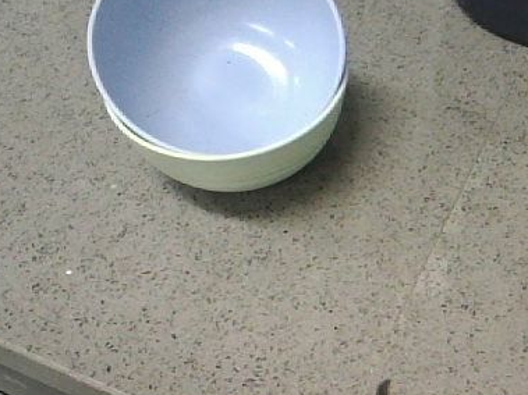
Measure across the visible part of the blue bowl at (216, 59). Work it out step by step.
True size ≈ 13.1 cm
Edges: (89, 60), (344, 60)
Apparent size = 344 - 89 = 255 px
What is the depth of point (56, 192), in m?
0.41
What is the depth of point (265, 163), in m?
0.35
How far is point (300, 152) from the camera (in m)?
0.36
